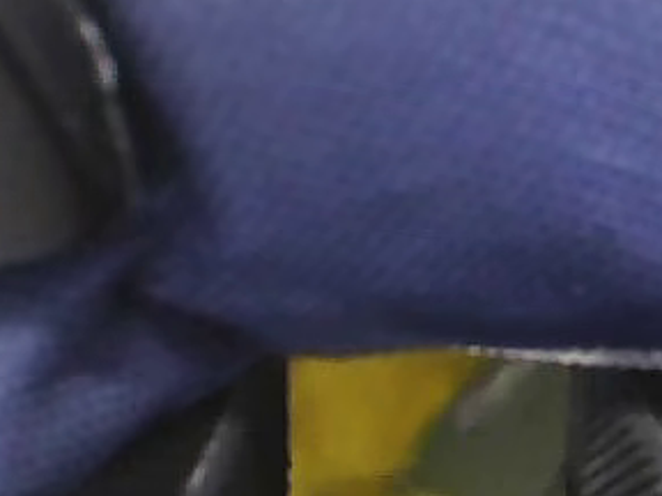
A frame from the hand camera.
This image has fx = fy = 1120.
Q: What distance is the surface at <28, 453> from the camera at? No need to be exact.
A: It's 9 centimeters away.
Q: The surface at <380, 166> closer than 6 centimeters to the lens? Yes or no?
A: No
Q: How far does the camera sit from the surface at <532, 58>? No need to be exact.
A: Depth: 7 centimeters.
Q: how much deeper in the frame is the surface at <612, 483> than the surface at <396, 88>
No need to be exact.
A: Just about 3 centimeters.
Q: Tell me how far into the scene the surface at <497, 196> sits, measured from the camera. No need to be exact.
A: The surface at <497, 196> sits about 8 centimeters away.
Q: What's the z-distance of the surface at <352, 113> from the camera? No need to be exact.
A: Close to 7 centimeters.
Q: How far off is the surface at <497, 196> from the surface at <532, 58>? No need to be exact.
A: Looks like 1 centimeter.
